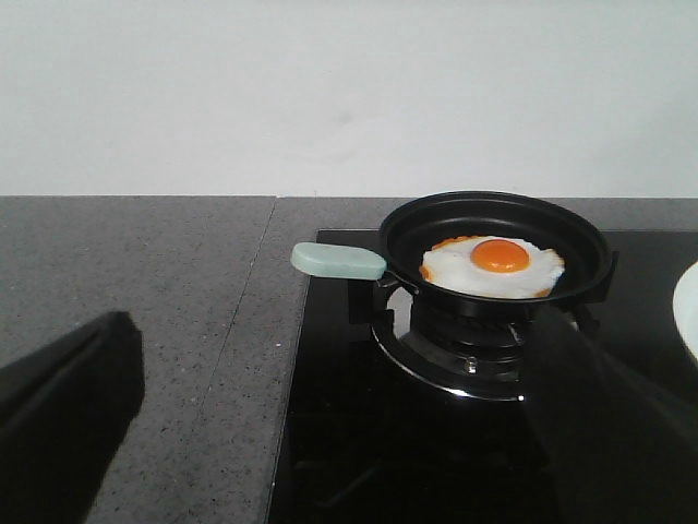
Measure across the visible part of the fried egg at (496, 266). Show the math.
Physical size ≈ 10.1 cm
Opposite edges: (423, 260), (562, 273)
Size in the image = √((562 - 423)² + (273 - 260)²) = 140 px
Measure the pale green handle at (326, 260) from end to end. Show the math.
Physical size ≈ 6.2 cm
Opposite edges: (291, 257), (385, 267)
Size in the image = √((385 - 291)² + (267 - 257)²) = 95 px
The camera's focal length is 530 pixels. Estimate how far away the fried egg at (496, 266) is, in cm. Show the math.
Distance from the camera = focal length × physical size / size in the image = 530 × 10.1 / 140 = 38.2 cm
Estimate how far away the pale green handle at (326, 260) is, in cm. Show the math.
Distance from the camera = focal length × physical size / size in the image = 530 × 6.2 / 95 = 34.6 cm
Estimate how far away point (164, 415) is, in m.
0.370
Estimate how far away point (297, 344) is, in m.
0.434
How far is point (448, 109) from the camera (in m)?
0.633
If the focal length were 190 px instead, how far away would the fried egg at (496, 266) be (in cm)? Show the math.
Distance from the camera = focal length × physical size / size in the image = 190 × 10.1 / 140 = 13.7 cm
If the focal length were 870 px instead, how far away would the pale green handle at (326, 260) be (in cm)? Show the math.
Distance from the camera = focal length × physical size / size in the image = 870 × 6.2 / 95 = 56.8 cm
